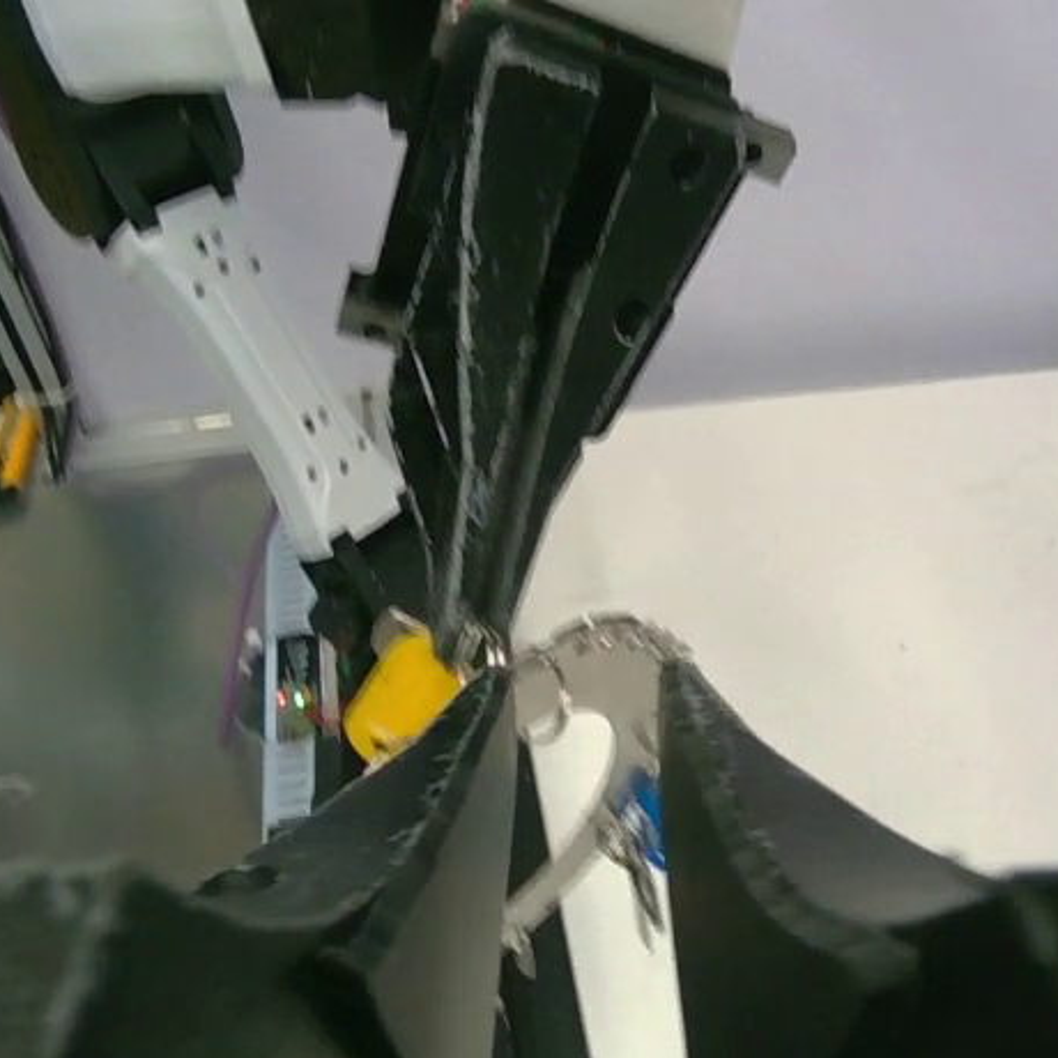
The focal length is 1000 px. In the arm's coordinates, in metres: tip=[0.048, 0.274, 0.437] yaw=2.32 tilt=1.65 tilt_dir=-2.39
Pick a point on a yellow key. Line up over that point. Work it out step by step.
Yellow key: pixel (410, 688)
Where the gripper would land: below the picture
Error right in the picture ~ -0.039 m
Error up in the picture ~ 0.047 m
Picture right, in the arm's axes = (cos(yaw), sin(yaw)) = (cos(2.32), sin(2.32)) = (-0.681, 0.732)
Picture up, in the arm's axes = (-sin(yaw), cos(yaw)) = (-0.732, -0.681)
Move = error right * picture right + error up * picture up = -0.039 * (-0.681, 0.732) + 0.047 * (-0.732, -0.681) = (-0.008, -0.061) m
Goal = tip + move = (0.048, 0.274) + (-0.008, -0.061) = (0.040, 0.213) m
Length of the move = sqrt((-0.008)**2 + (-0.061)**2) = 0.062 m
Already lined up (within 0.02 m)? 0.062 >= 0.02, so no
